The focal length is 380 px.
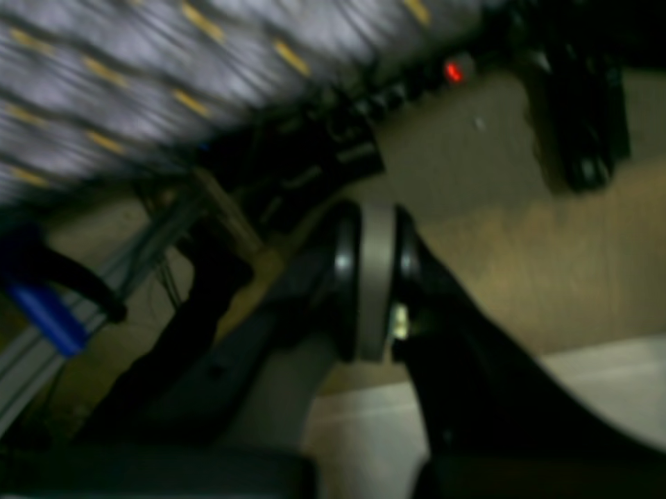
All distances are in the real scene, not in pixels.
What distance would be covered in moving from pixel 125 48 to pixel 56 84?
0.102 ft

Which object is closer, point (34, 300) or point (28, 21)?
point (28, 21)

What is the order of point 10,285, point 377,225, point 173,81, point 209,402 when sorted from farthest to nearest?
point 10,285
point 173,81
point 377,225
point 209,402

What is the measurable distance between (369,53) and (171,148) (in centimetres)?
8.3

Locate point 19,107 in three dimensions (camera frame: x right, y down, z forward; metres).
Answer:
(-0.113, -0.051, 0.146)

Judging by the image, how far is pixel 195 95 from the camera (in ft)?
0.442

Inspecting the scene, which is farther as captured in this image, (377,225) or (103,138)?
(103,138)

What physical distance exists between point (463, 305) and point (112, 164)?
0.147 meters

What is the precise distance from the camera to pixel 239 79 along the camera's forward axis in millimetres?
127

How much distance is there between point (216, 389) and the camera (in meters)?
0.062

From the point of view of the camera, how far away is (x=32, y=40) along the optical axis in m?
0.132

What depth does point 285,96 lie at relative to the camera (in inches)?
5.13

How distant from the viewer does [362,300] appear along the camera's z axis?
0.098 m

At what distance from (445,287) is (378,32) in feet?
0.266

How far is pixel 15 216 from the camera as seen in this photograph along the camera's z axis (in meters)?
0.187

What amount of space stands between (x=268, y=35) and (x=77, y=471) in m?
0.115

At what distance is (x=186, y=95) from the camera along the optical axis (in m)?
0.135

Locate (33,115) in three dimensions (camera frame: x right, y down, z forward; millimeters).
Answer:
(-109, -49, 147)

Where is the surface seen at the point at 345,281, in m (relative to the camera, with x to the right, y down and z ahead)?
(0.003, 0.008, 0.094)

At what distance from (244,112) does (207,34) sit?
0.083 ft

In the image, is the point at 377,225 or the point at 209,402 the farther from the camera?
the point at 377,225

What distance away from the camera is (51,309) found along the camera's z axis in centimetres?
28.9

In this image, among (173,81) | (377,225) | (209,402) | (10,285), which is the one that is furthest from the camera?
(10,285)
